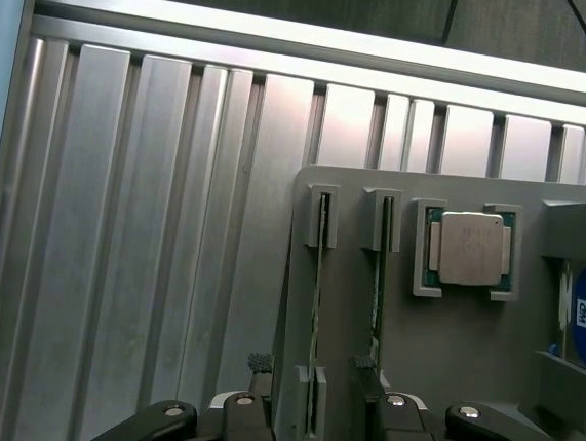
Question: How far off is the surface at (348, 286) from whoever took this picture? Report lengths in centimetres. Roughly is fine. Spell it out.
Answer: Twenty-five centimetres

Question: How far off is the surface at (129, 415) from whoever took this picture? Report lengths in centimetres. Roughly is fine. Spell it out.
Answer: Twenty-five centimetres

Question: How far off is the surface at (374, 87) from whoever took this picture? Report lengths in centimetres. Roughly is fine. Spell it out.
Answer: Twenty-six centimetres

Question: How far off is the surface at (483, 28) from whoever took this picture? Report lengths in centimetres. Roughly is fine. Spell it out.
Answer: One hundred fifteen centimetres

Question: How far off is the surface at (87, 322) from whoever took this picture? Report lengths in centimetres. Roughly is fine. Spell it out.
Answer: Twenty-five centimetres

